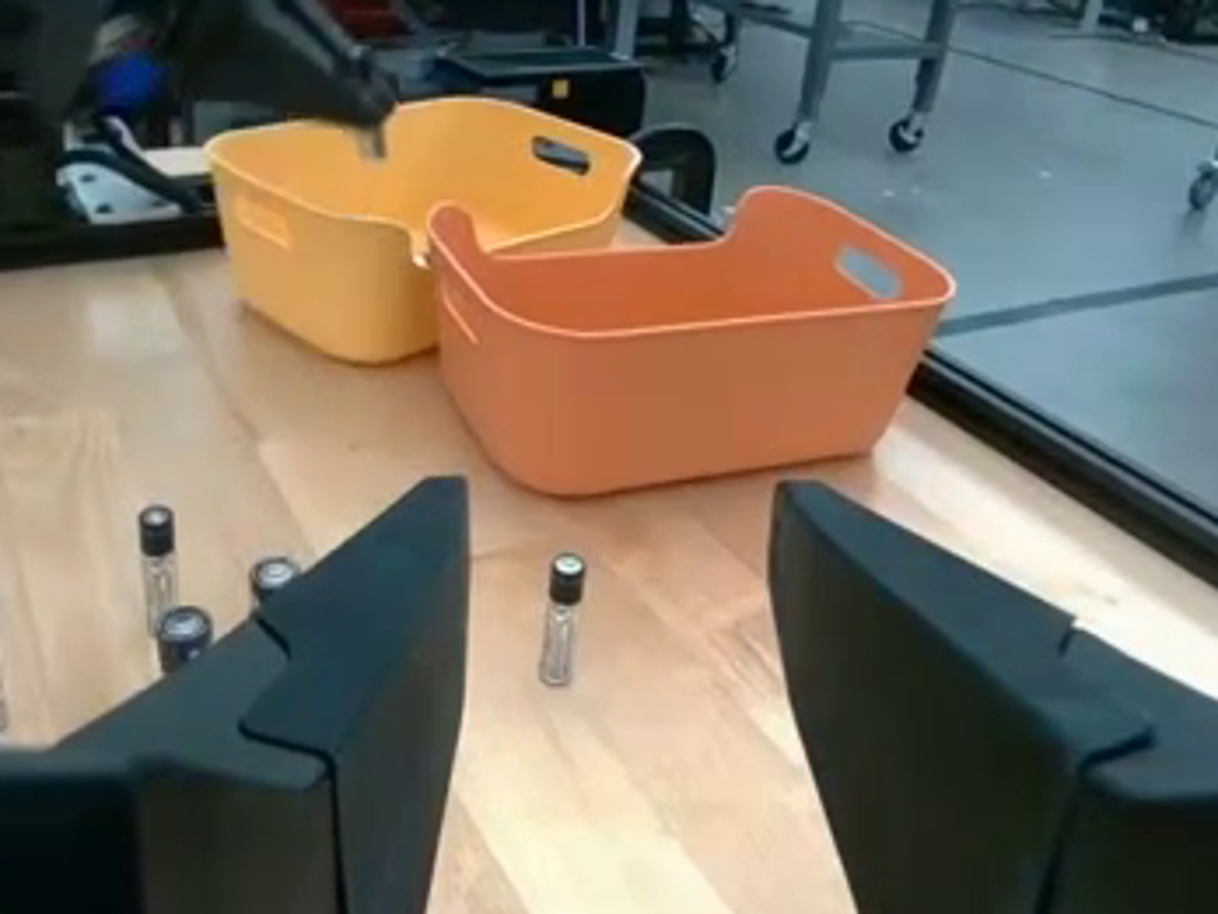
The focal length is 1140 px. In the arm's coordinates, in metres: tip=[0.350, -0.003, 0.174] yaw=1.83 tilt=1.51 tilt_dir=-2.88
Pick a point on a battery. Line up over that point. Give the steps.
Battery: at (187, 621)
Where the gripper would land: below the image
Error right in the image: about -0.095 m
Error up in the image: about 0.143 m
Image right, in the arm's axes = (cos(yaw), sin(yaw)) = (cos(1.83), sin(1.83)) = (-0.256, 0.967)
Image up, in the arm's axes = (-sin(yaw), cos(yaw)) = (-0.967, -0.256)
Move = error right * image right + error up * image up = -0.095 * (-0.256, 0.967) + 0.143 * (-0.967, -0.256) = (-0.114, -0.128) m
New position = tip + move = (0.350, -0.003) + (-0.114, -0.128) = (0.236, -0.131) m
Distance to move = sqrt((-0.114)^2 + (-0.128)^2) = 0.171 m
Lined up before moving (within 0.02 m)? 0.171 >= 0.02, so no
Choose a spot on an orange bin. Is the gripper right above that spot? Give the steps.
Orange bin: at (656, 365)
Where the gripper would land: below the image
Error right in the image: about 0.040 m
Error up in the image: about 0.285 m
Image right, in the arm's axes = (cos(yaw), sin(yaw)) = (cos(1.83), sin(1.83)) = (-0.256, 0.967)
Image up, in the arm's axes = (-sin(yaw), cos(yaw)) = (-0.967, -0.256)
Move = error right * image right + error up * image up = 0.040 * (-0.256, 0.967) + 0.285 * (-0.967, -0.256) = (-0.286, -0.034) m
New position = tip + move = (0.350, -0.003) + (-0.286, -0.034) = (0.064, -0.037) m
Distance to move = sqrt((-0.286)^2 + (-0.034)^2) = 0.288 m
Lined up (within 0.02 m)? 0.288 >= 0.02, so no
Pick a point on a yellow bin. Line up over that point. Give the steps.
Yellow bin: at (327, 246)
Where the gripper would land: below the image
Error right in the image: about -0.094 m
Error up in the image: about 0.368 m
Image right, in the arm's axes = (cos(yaw), sin(yaw)) = (cos(1.83), sin(1.83)) = (-0.256, 0.967)
Image up, in the arm's axes = (-sin(yaw), cos(yaw)) = (-0.967, -0.256)
Move = error right * image right + error up * image up = -0.094 * (-0.256, 0.967) + 0.368 * (-0.967, -0.256) = (-0.332, -0.185) m
New position = tip + move = (0.350, -0.003) + (-0.332, -0.185) = (0.018, -0.188) m
Distance to move = sqrt((-0.332)^2 + (-0.185)^2) = 0.380 m
Lined up before moving (within 0.02 m)? 0.380 >= 0.02, so no
